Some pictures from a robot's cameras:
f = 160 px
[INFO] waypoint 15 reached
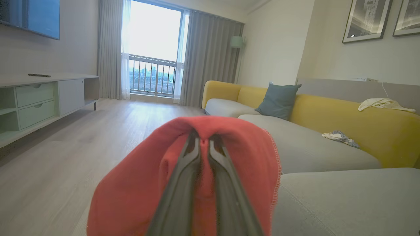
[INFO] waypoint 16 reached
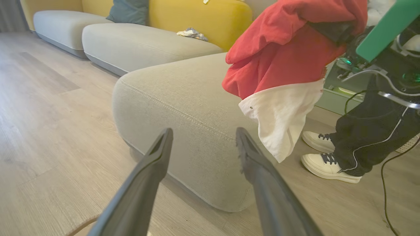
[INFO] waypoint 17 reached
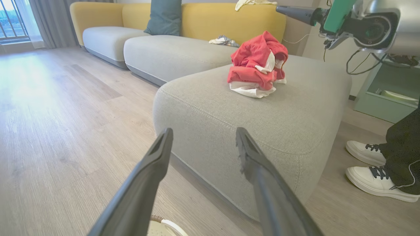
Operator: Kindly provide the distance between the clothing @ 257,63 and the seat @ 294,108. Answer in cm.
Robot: 16
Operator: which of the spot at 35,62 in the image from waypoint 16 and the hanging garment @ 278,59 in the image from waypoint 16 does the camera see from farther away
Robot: spot at 35,62 in the image from waypoint 16
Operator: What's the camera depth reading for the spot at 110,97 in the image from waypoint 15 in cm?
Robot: 311
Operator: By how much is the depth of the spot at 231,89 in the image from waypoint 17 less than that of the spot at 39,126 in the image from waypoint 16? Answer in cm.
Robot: 24
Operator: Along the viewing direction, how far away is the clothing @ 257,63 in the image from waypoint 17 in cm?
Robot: 46
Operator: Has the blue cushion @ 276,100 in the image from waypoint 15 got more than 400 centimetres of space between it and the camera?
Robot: No
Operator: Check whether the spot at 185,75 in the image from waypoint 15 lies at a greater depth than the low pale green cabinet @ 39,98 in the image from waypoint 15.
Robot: Yes
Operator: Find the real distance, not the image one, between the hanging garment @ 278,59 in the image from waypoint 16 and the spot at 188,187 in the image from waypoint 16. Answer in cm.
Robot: 41
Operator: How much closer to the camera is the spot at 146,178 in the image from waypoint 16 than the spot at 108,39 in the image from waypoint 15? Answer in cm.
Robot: 278
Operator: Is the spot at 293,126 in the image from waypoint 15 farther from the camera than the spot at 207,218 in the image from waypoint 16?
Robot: Yes
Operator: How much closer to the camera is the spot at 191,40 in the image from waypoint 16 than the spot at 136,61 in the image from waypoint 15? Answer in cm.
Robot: 212
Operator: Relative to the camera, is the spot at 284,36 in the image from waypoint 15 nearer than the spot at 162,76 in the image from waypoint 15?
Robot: Yes
